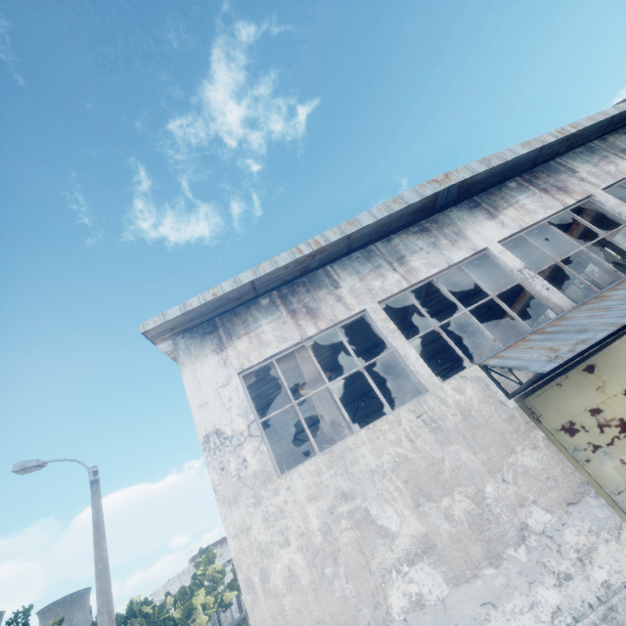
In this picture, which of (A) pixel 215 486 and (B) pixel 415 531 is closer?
(B) pixel 415 531

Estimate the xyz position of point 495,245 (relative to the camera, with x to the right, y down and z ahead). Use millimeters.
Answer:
(5277, -1938, 9055)

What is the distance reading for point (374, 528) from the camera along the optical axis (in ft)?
19.0

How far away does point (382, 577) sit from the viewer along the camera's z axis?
540 cm

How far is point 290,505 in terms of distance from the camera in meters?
6.14

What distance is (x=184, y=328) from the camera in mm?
8531

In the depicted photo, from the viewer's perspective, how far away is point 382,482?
617 cm

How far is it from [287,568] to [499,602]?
3.53 metres

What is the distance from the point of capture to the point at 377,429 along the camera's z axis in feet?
22.0

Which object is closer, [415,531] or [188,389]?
[415,531]

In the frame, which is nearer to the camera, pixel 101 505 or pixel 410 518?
pixel 410 518

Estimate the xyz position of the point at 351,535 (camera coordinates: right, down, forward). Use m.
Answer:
(0.71, 4.10, 5.77)

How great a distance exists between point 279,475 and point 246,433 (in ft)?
3.70

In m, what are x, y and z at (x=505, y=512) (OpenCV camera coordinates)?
(3.50, 3.62, 5.70)

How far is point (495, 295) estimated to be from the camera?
328 inches

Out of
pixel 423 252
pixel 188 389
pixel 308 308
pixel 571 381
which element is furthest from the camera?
pixel 423 252

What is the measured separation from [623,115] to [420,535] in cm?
1500

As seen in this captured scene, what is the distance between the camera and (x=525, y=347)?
6.72 meters

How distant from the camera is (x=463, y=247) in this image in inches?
360

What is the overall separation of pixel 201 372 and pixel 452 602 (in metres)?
6.68

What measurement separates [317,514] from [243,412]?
2.63m

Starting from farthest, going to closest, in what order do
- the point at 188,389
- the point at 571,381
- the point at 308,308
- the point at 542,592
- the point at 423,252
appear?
1. the point at 423,252
2. the point at 308,308
3. the point at 188,389
4. the point at 571,381
5. the point at 542,592

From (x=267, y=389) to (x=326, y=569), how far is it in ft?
28.7
